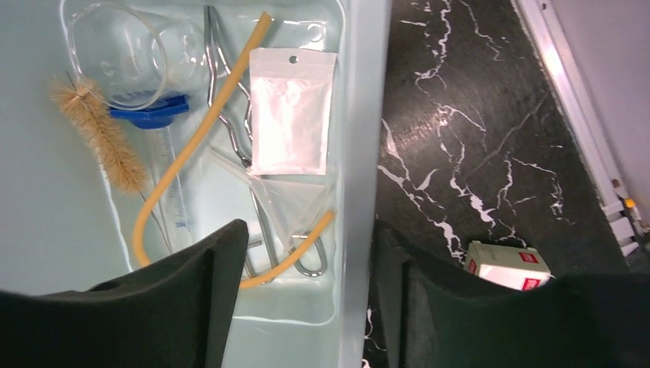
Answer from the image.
Please compute the straight-line distance between point (35, 145) and point (589, 73).
A. 77.8 cm
B. 36.2 cm
C. 167.6 cm
D. 360.8 cm
=> B. 36.2 cm
Depth of point (103, 121) from the viewer?
A. 21.9 cm
B. 40.1 cm
=> A. 21.9 cm
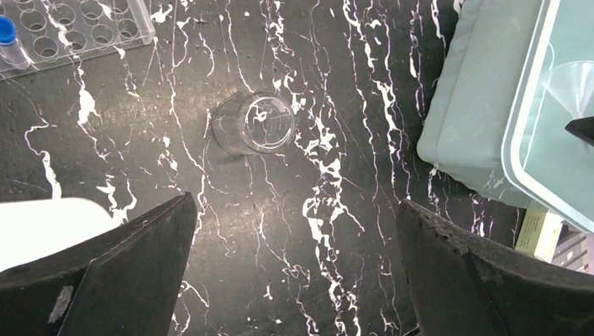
Please compute the straight-line distance between point (525, 290) and point (455, 172).
A. 22.2 cm
B. 42.2 cm
=> B. 42.2 cm
Depth of point (254, 231) from the viewer?
A. 61.3 cm
B. 36.8 cm
=> B. 36.8 cm
